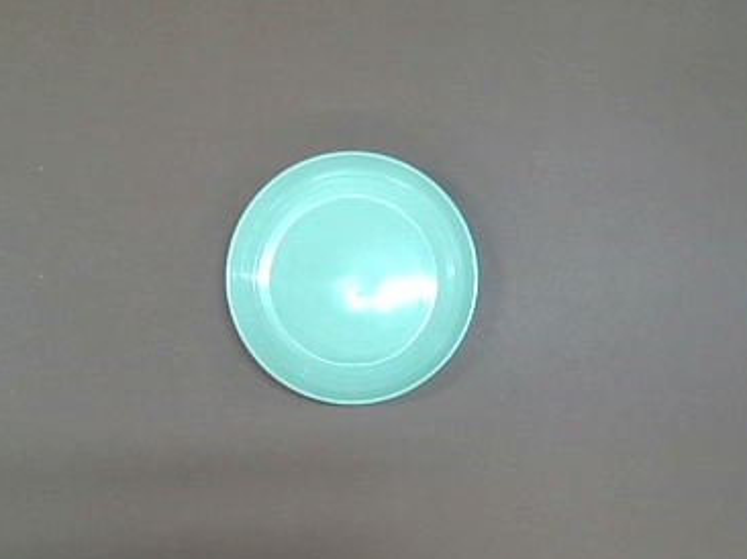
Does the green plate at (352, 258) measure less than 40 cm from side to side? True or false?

true

